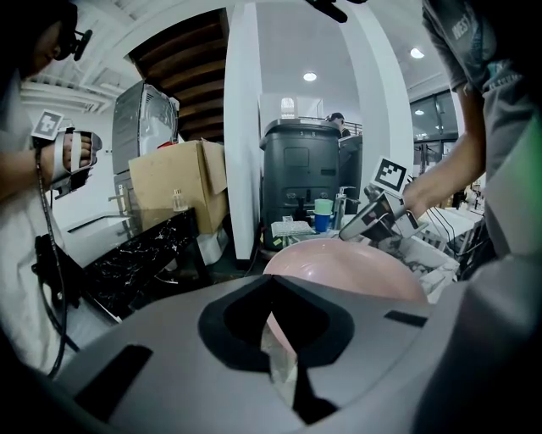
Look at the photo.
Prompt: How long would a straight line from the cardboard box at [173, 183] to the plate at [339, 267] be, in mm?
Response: About 734 millimeters apart.

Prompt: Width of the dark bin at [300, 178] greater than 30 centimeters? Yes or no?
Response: yes

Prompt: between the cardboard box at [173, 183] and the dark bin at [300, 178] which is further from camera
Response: the dark bin

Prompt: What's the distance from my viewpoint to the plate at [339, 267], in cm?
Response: I'd say 24.2 centimeters.

